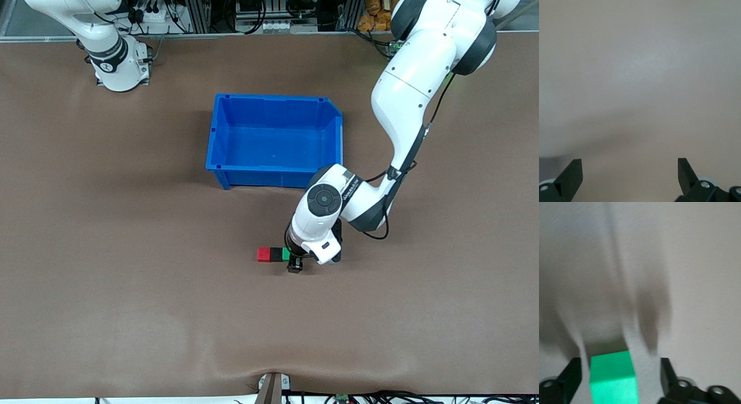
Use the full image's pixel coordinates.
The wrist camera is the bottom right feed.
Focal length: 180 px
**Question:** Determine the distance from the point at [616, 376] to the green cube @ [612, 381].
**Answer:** Somewhere around 0.5 cm.

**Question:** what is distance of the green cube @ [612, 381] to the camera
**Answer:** Looks like 12.4 cm.

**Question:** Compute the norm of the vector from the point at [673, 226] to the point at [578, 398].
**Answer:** Roughly 17.5 cm in a straight line.

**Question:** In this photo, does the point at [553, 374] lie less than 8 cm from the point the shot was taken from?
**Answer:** no

